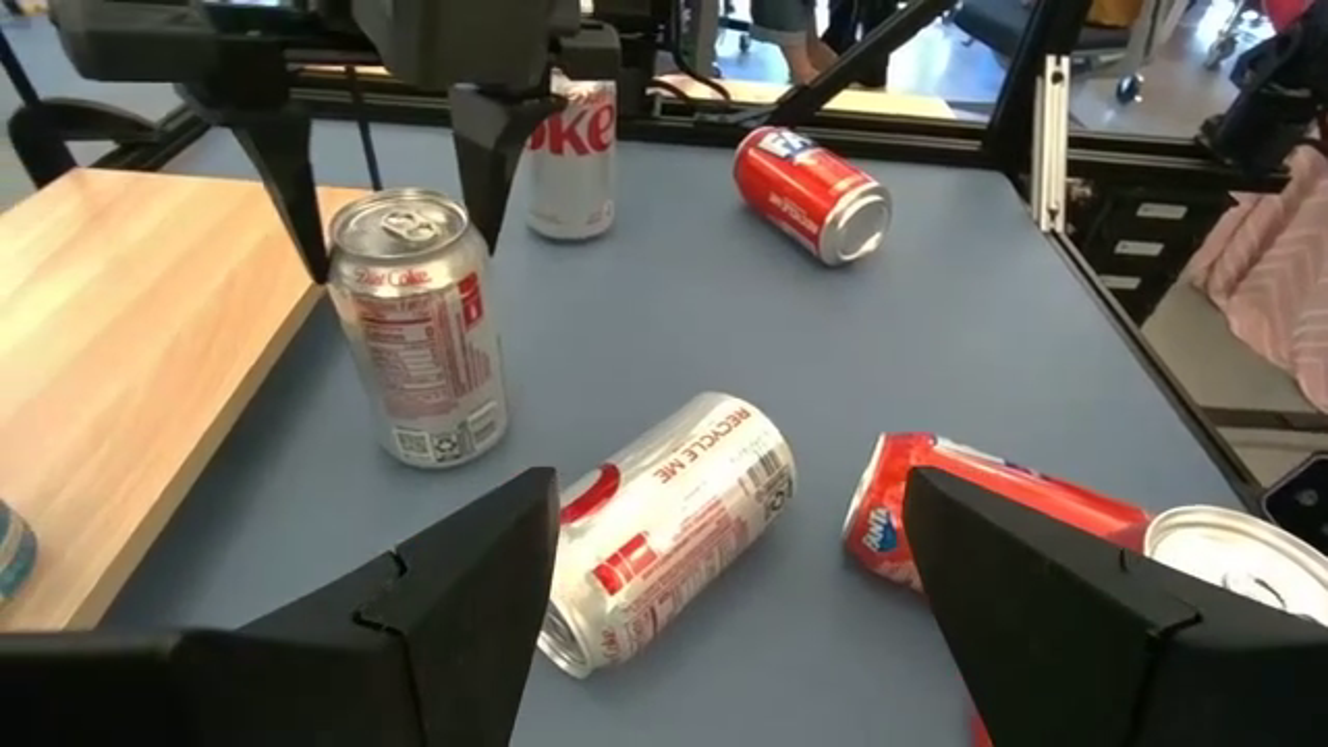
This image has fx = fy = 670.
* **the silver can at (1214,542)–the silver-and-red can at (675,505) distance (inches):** 6.3
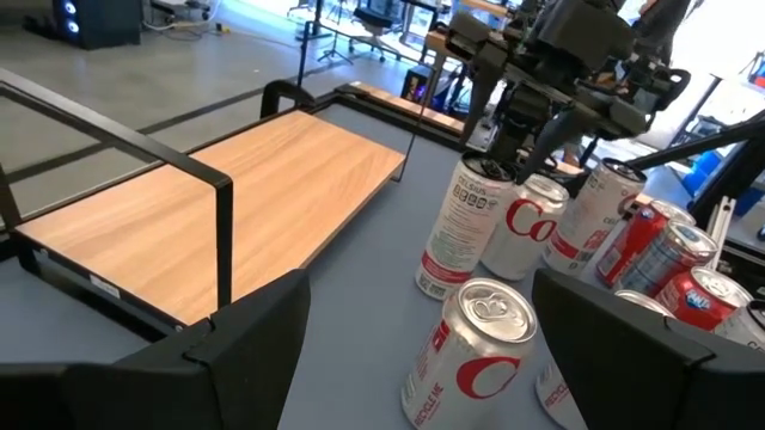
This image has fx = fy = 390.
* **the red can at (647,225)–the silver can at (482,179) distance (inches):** 11.1
